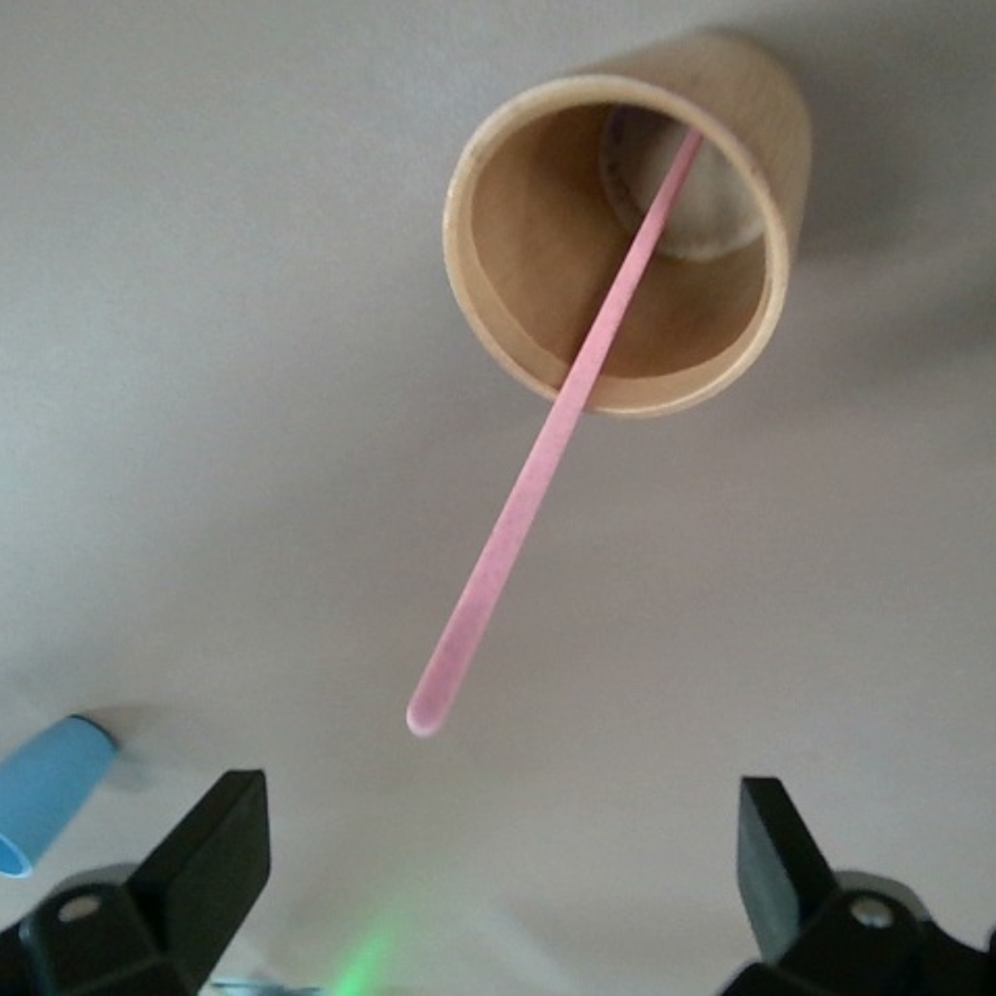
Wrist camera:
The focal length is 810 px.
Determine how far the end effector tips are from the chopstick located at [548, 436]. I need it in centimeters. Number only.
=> 8
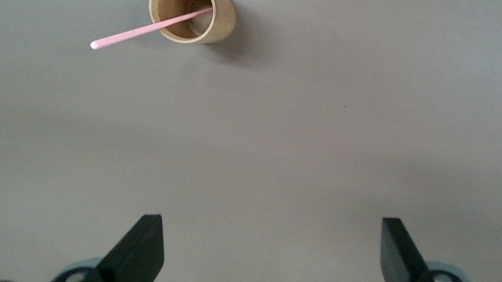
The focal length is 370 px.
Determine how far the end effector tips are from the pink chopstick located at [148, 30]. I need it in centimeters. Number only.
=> 34
